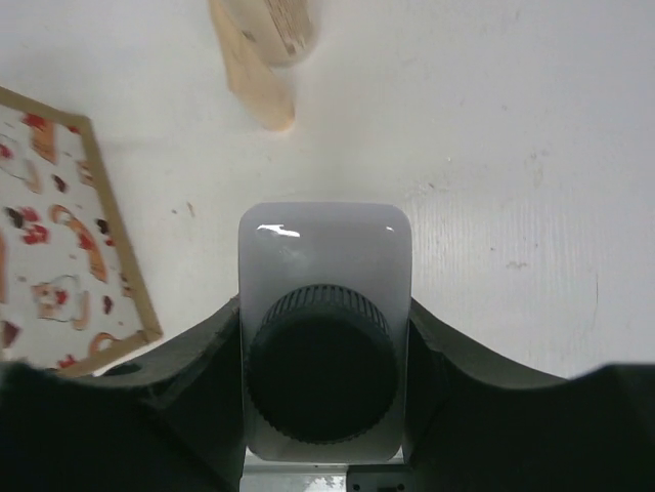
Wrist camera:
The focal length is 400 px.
Determine the additional camera distance of the spot at (638, 279) over the spot at (455, 458). -> 0.260 metres
For the log: distance between the spot at (64, 22) and the spot at (312, 426)? -> 0.439 metres
How far is the spot at (64, 22) from me, looking through this camera? -> 0.362 metres
Q: distance between the spot at (638, 279) and the spot at (455, 458)? -> 0.351 metres
Can you tell if the spot at (312, 426) is closer to the camera than the spot at (193, 124)? -> yes
Report the depth value at the spot at (9, 334). -> 0.224 metres
How far does the spot at (581, 240) lie from the point of view of this shot? -> 0.332 metres
